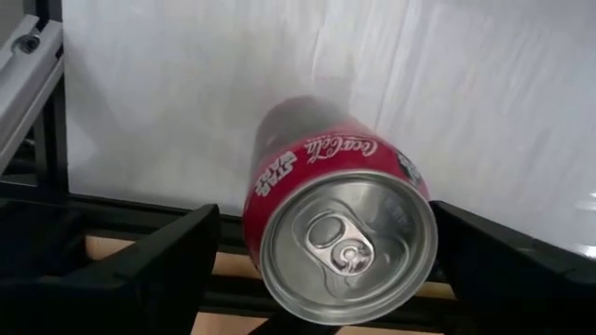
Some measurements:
my fingertips and the red cola can located at (x=345, y=233): how far apart, in m?
0.020
